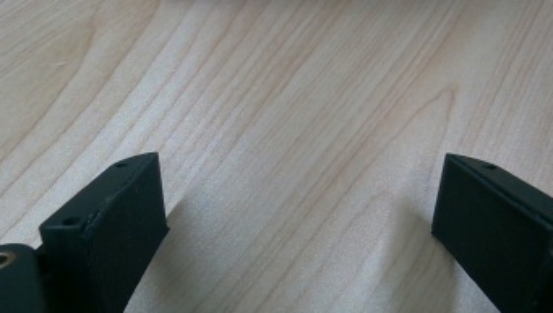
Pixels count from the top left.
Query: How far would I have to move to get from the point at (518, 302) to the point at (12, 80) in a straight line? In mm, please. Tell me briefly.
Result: Straight line: 162 mm.
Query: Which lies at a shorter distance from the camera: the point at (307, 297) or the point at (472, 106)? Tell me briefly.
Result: The point at (307, 297), by the look of it.
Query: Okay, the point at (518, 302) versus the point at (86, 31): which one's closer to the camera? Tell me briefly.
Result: The point at (518, 302) is closer to the camera.
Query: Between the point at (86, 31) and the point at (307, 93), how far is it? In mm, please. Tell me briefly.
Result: roughly 90 mm
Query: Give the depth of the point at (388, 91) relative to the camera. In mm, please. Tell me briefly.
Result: 125 mm from the camera.
